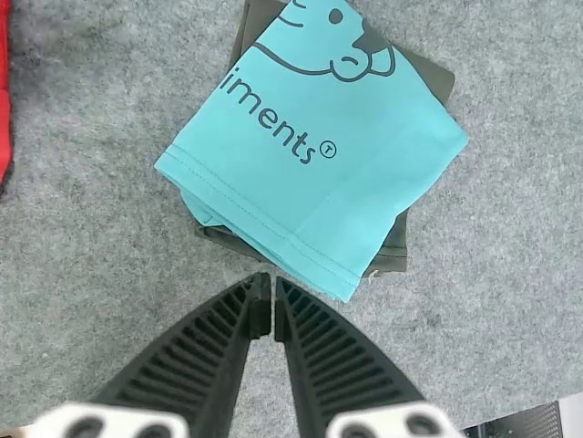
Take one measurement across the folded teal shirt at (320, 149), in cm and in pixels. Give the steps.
True span ≈ 13.8 cm
Endpoints: (227, 76), (400, 212)
Span in pixels = √((400 − 227)² + (212 − 76)²) = 220 px
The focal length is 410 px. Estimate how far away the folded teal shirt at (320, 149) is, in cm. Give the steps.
Distance from the camera = focal length × true span ÷ span in pixels = 410 × 13.8 ÷ 220 = 25.7 cm
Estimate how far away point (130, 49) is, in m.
0.266
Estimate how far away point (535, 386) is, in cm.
36.9
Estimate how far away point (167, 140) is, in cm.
27.5
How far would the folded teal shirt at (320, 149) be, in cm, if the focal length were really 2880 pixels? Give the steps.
Distance from the camera = focal length × true span ÷ span in pixels = 2880 × 13.8 ÷ 220 = 180.7 cm
